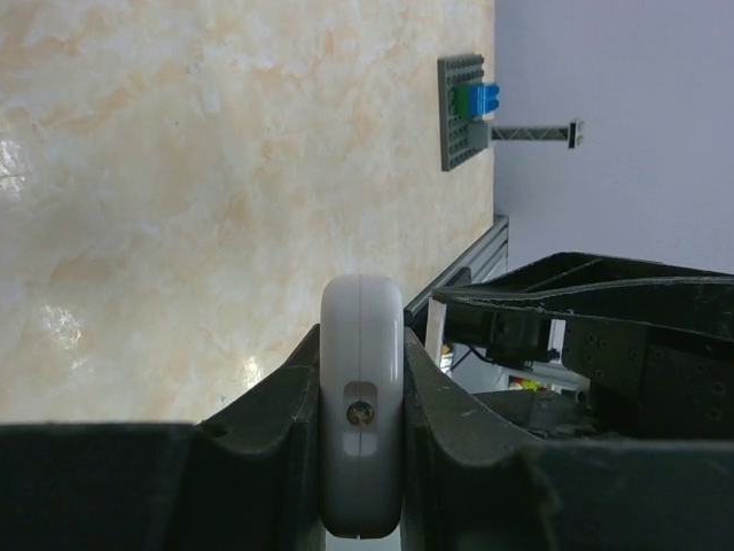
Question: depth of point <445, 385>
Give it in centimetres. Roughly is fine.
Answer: 10 cm

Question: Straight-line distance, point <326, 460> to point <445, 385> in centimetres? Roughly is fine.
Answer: 3 cm

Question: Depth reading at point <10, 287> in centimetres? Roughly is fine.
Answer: 22 cm

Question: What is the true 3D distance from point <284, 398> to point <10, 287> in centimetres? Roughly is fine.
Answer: 19 cm

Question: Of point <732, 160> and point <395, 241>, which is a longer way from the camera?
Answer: point <732, 160>

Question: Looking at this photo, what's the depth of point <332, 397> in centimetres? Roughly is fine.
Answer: 10 cm

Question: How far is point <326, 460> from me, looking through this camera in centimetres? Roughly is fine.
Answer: 10 cm

